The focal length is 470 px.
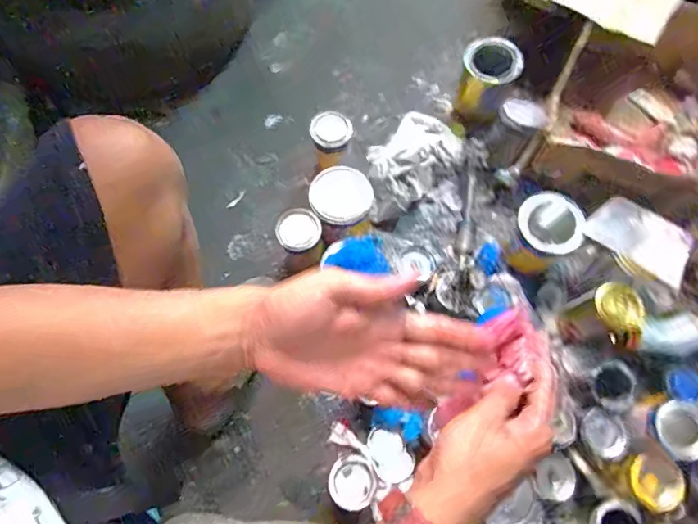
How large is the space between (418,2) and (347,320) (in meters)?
1.063

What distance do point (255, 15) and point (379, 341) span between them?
913 mm

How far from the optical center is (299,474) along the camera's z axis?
764 mm

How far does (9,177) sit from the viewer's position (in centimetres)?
37.0

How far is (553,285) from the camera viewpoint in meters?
0.821

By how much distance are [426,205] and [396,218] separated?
78mm

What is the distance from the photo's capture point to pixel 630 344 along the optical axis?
766mm

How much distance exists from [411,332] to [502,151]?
616 mm

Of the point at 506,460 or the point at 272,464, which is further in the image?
the point at 272,464

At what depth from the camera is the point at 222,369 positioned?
1.167 feet

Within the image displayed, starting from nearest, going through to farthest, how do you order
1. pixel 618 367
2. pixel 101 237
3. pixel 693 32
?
pixel 101 237
pixel 618 367
pixel 693 32

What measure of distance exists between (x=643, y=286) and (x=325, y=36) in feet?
2.681

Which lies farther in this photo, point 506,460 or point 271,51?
point 271,51

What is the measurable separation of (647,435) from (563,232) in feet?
1.066

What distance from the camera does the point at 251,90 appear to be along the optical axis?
1010 mm

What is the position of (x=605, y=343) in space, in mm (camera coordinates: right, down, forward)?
(432, 138, 790)

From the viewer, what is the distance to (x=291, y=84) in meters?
1.020

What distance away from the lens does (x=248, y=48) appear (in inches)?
40.31

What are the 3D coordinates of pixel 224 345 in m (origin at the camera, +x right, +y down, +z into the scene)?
(-0.093, 0.063, 0.349)

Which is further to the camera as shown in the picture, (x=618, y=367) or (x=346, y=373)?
(x=618, y=367)

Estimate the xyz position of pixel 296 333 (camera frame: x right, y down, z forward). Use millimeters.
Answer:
(-38, 52, 339)

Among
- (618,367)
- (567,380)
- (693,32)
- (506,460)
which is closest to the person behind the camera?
(506,460)

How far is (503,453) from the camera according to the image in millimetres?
340
